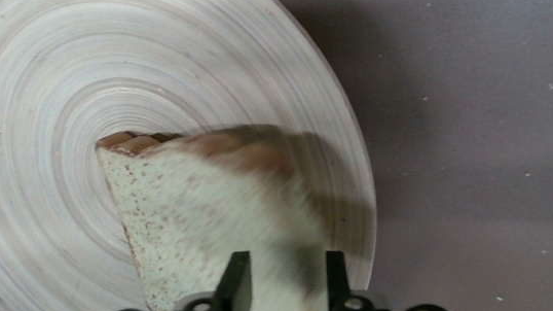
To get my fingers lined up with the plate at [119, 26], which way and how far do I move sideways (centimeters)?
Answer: left: 9.1
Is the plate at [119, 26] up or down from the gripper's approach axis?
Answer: up
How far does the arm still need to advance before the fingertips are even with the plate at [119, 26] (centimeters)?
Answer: 5.9
